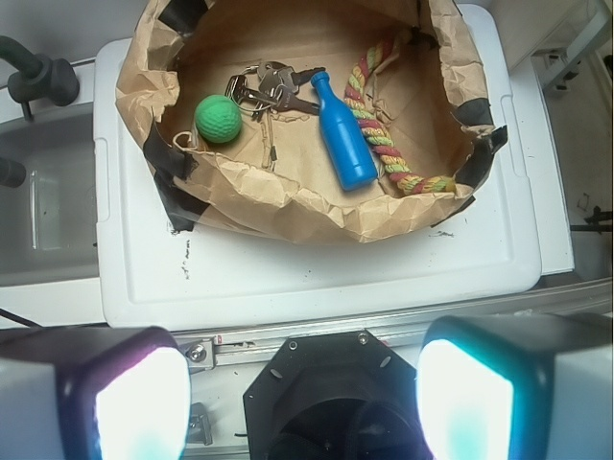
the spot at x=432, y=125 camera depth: 282 millimeters
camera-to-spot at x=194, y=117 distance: 289 millimeters
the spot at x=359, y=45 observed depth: 295 millimeters
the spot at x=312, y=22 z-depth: 289 millimeters
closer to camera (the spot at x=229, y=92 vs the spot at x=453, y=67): The spot at x=453, y=67
